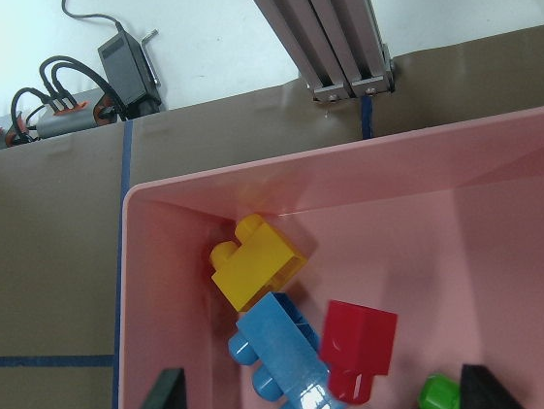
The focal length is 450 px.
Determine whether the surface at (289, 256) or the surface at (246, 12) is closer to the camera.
The surface at (289, 256)
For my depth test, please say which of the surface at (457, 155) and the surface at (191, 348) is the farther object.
The surface at (191, 348)
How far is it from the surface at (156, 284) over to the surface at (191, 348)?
~6.4 centimeters
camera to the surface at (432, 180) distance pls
~31.8 centimeters
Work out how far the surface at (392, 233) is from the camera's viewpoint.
~34.5 centimeters
